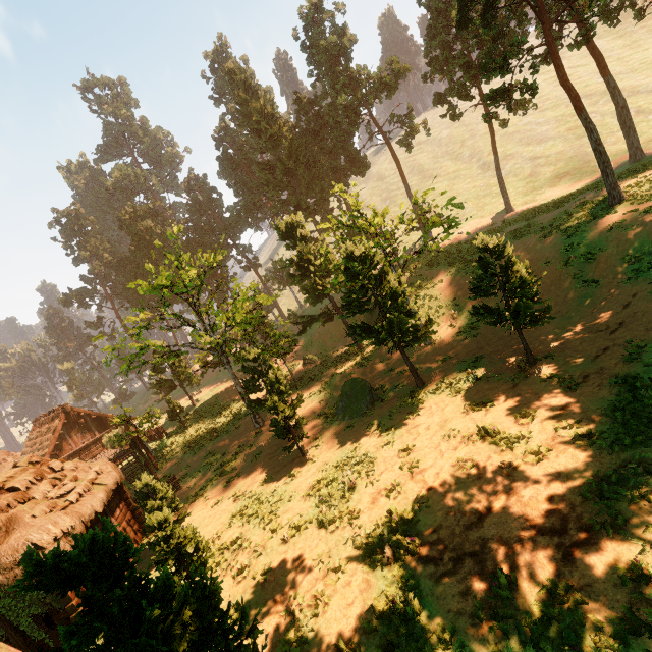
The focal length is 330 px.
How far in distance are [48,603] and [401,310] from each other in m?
17.8

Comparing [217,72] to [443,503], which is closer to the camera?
[443,503]

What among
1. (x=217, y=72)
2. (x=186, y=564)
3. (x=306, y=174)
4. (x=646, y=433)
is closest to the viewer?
(x=646, y=433)

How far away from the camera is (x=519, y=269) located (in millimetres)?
13961

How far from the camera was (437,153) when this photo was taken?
68.2 m

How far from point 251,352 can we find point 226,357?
6.46 metres

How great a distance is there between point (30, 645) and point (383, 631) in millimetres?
12857

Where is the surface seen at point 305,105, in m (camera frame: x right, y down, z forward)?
(-2.68, -28.31, 41.84)

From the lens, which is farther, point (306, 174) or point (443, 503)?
point (306, 174)

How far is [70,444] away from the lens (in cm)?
3136

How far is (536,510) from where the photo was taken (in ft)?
27.3

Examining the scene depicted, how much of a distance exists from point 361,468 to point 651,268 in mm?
16610

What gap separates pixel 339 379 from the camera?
23.5m

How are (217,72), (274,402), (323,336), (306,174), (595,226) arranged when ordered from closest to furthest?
(274,402) < (595,226) < (323,336) < (306,174) < (217,72)

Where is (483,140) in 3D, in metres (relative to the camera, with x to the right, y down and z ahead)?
(28.02, -33.10, 58.03)

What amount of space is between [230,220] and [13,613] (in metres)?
49.4

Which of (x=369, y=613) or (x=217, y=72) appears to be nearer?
(x=369, y=613)

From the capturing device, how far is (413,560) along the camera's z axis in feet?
28.8

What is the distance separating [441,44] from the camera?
3081 cm

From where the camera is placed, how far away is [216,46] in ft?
168

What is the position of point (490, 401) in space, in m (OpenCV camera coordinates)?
(6.81, 3.14, 13.48)

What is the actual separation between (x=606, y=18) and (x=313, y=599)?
47.5 meters

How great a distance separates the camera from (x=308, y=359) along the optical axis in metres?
33.7
